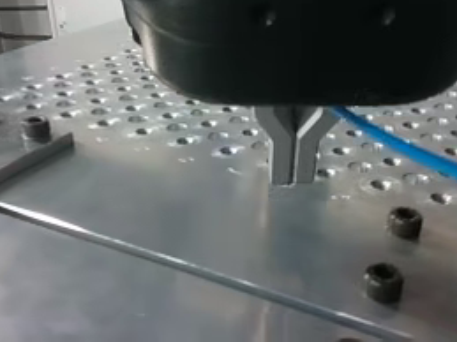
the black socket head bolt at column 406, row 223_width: 10 millimetres
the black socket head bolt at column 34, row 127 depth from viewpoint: 203 millimetres
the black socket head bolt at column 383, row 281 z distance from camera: 133 millimetres
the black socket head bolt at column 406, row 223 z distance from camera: 157 millimetres
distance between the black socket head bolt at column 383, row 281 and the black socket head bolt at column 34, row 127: 140 millimetres
